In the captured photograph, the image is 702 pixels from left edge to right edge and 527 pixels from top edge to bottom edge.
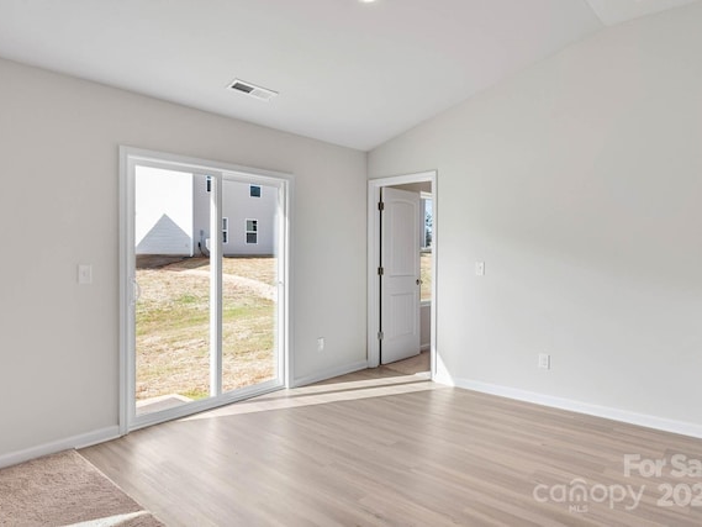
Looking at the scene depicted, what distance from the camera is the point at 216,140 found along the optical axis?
389 cm

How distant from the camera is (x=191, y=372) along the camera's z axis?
3840 millimetres

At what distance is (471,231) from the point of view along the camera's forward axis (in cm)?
445

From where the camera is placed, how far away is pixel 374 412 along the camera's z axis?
12.6ft

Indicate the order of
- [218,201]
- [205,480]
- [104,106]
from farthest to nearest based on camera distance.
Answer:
1. [218,201]
2. [104,106]
3. [205,480]

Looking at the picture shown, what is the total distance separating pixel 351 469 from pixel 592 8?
3.62m

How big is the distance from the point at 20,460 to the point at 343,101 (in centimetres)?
350

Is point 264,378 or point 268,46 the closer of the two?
point 268,46

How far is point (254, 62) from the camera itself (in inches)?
128

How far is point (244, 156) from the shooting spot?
4.11m

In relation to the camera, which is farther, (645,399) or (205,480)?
(645,399)

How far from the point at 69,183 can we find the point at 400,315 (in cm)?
376

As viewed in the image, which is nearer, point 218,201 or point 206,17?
point 206,17

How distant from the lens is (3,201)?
9.21ft

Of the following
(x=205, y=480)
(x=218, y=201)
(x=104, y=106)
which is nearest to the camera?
(x=205, y=480)

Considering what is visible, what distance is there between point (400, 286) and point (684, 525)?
145 inches

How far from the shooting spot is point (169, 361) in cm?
371

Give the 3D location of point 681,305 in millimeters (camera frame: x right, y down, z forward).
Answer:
(2422, 308, 3361)

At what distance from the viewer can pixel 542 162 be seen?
400 cm

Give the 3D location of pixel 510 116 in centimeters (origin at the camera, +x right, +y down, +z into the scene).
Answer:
(144, -133, 417)

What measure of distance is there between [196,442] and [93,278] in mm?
1338

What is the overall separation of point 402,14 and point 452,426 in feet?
9.70

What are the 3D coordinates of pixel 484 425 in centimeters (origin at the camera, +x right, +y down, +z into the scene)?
(103, 125, 355)
